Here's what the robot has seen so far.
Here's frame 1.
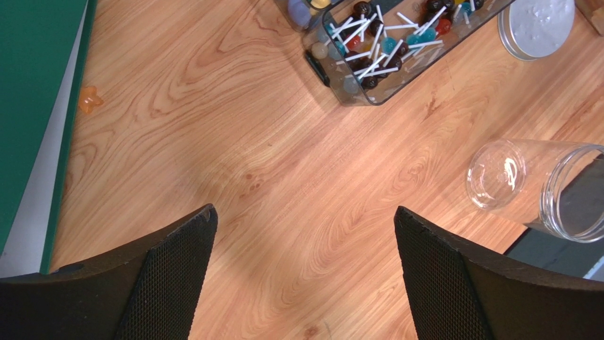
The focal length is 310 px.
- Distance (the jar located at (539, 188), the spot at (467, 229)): 3.8 in
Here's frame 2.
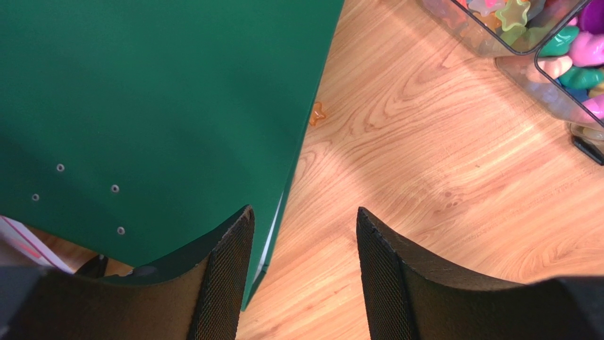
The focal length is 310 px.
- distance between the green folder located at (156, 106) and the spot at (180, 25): 2.6 in
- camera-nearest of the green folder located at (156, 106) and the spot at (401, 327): The spot at (401, 327)
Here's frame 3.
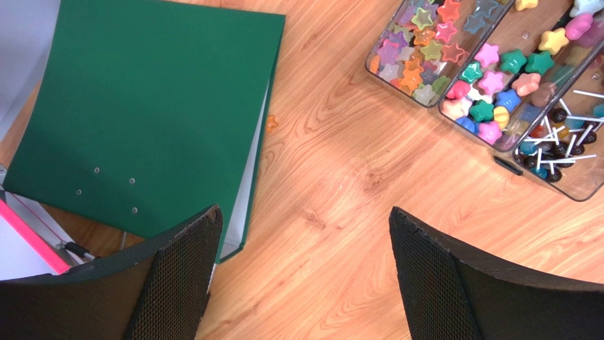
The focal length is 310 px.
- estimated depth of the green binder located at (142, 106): 14.4 in
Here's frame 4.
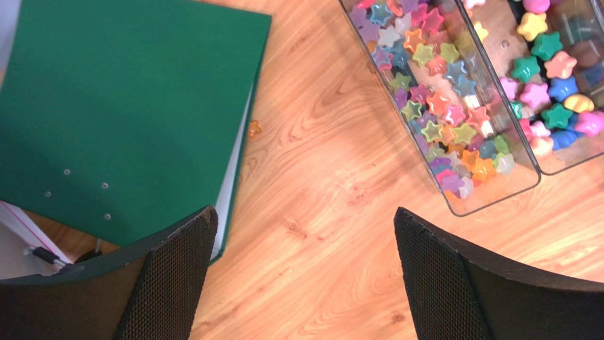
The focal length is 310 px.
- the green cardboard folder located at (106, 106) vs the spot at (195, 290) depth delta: 8.7 in
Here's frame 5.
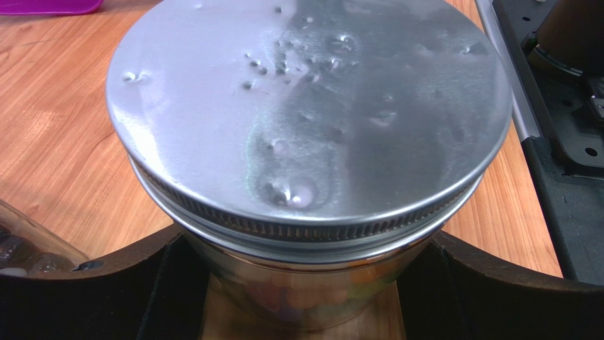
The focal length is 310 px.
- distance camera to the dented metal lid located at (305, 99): 2.4 in
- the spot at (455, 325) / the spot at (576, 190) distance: 5.5 in
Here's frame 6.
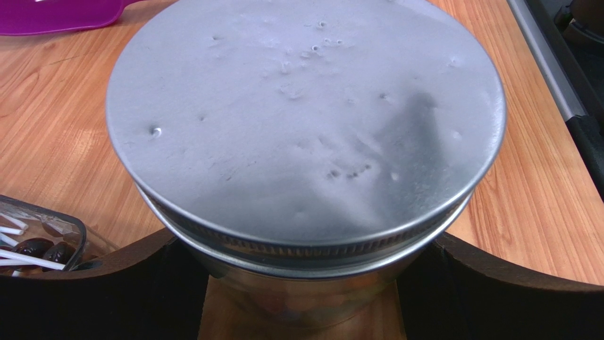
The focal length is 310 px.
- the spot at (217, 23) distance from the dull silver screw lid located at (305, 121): 1.4 in
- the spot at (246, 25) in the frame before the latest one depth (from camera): 2.8 in
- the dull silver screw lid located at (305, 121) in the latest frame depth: 2.3 in
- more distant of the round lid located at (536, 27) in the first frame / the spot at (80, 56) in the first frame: The round lid located at (536, 27) in the first frame
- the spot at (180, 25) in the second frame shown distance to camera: 9.2 in
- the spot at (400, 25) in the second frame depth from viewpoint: 9.3 in
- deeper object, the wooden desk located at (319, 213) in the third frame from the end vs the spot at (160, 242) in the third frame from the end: The wooden desk located at (319, 213) in the third frame from the end
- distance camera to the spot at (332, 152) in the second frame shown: 11.0 in
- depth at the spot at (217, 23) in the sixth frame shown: 2.9 in
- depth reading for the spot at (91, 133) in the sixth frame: 7.5 in
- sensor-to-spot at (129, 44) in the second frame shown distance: 9.4 in
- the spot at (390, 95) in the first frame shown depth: 9.2 in
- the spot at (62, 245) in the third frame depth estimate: 14.0 in
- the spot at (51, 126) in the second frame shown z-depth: 10.0 in
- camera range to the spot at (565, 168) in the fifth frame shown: 6.9 in
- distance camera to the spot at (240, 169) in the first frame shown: 10.8 in
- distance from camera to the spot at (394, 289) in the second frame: 3.3 in
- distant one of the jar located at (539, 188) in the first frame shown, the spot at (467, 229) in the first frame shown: The spot at (467, 229) in the first frame shown
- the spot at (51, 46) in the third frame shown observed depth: 15.8 in
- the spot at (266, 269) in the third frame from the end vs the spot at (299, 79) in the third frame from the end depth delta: 2.6 in
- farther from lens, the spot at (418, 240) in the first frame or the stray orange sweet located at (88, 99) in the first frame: The stray orange sweet located at (88, 99) in the first frame
